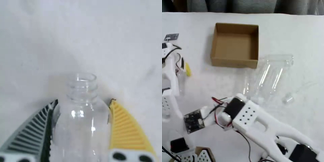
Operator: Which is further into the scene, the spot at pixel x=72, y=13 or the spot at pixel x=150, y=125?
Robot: The spot at pixel x=150, y=125.
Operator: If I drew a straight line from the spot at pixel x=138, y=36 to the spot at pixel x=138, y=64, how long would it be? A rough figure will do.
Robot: 2 centimetres.
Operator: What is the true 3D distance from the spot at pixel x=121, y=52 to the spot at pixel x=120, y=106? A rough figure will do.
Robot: 5 centimetres.
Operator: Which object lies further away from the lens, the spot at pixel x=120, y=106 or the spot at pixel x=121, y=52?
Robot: The spot at pixel x=120, y=106.
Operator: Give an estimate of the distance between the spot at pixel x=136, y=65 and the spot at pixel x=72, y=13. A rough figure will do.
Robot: 7 centimetres.
